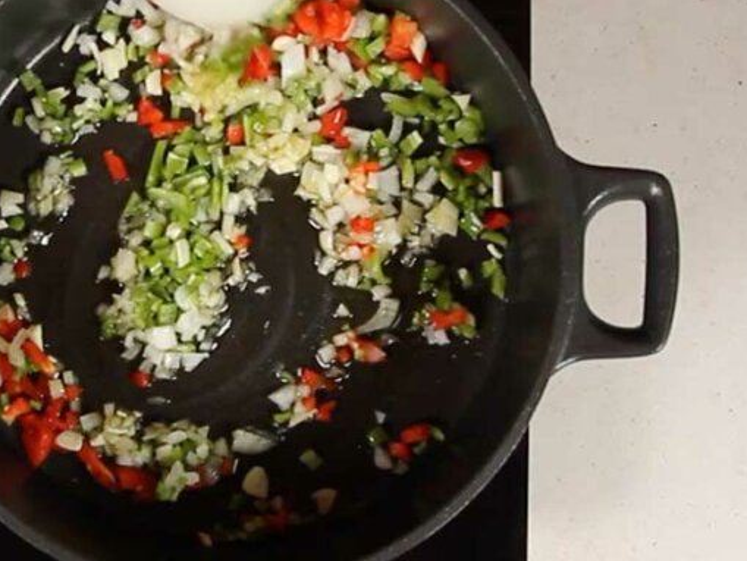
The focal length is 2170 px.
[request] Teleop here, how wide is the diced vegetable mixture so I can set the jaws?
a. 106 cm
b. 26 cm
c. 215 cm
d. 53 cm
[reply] b
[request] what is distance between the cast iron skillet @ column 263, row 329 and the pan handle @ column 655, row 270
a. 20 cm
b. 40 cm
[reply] a
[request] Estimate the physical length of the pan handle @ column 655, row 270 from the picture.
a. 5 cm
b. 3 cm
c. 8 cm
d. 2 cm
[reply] c
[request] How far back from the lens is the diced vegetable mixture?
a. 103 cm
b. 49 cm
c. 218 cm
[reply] a
